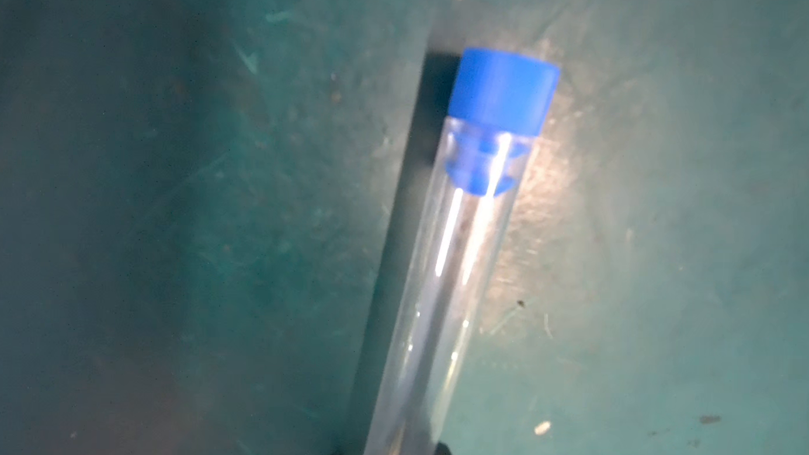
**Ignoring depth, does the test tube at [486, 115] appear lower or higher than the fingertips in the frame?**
higher

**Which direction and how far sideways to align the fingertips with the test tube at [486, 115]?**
0.016 metres right

